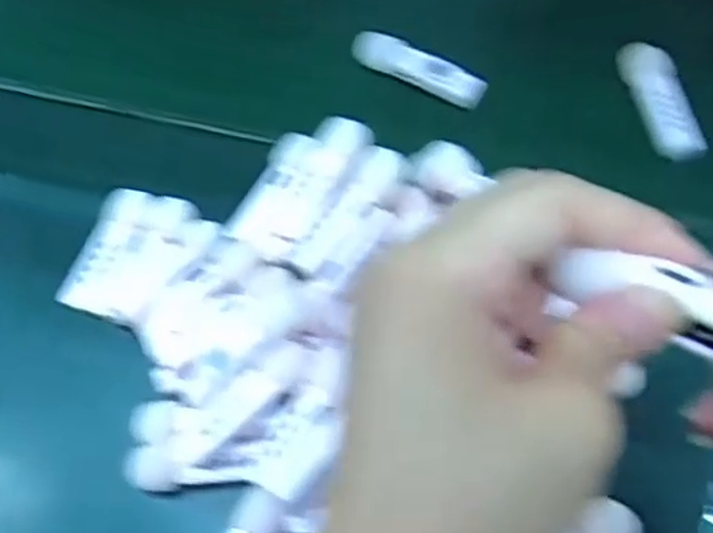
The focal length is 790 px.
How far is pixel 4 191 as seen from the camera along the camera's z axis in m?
0.443

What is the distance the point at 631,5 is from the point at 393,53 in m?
0.742

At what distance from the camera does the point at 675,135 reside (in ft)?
1.310

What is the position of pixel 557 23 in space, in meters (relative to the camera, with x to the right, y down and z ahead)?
(0.270, -0.327, 1.066)

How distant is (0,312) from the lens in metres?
0.416

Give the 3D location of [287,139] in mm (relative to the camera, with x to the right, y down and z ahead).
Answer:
(-34, -62, 385)

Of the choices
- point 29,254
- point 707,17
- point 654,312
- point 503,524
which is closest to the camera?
point 503,524

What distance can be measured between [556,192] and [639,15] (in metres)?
0.979

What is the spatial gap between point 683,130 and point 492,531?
30.9 cm

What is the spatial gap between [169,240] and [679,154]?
255 mm

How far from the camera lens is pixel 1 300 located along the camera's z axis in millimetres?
419

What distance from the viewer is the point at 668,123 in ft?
1.314

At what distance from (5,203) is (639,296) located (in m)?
0.372

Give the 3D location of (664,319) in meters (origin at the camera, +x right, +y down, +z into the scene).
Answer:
(0.066, 0.011, 0.173)

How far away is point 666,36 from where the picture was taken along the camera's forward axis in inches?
41.23

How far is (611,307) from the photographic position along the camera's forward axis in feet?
0.575

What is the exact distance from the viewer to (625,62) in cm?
41.7

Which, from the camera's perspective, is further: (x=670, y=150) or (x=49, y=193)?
(x=49, y=193)

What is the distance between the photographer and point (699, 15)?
102.5 cm

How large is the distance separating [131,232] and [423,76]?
0.173 metres

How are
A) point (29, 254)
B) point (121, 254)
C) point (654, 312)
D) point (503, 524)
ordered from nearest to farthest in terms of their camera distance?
point (503, 524), point (654, 312), point (121, 254), point (29, 254)

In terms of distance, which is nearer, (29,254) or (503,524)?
(503,524)

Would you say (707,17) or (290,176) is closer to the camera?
(290,176)
